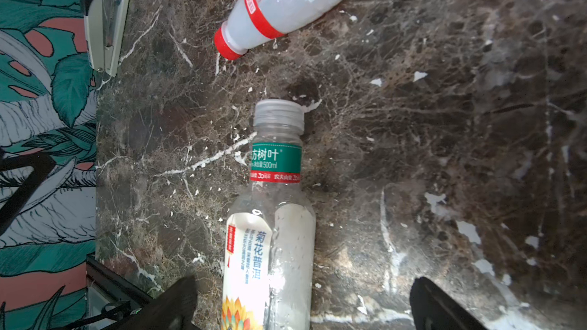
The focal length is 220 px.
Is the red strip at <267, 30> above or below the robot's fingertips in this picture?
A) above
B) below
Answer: A
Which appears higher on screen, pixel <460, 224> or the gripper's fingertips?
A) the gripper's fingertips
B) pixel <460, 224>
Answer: B
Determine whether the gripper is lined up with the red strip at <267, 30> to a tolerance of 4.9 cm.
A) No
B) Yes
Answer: A
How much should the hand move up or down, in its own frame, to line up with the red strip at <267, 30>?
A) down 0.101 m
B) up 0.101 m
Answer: B
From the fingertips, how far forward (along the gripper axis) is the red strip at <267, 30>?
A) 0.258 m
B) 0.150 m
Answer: B
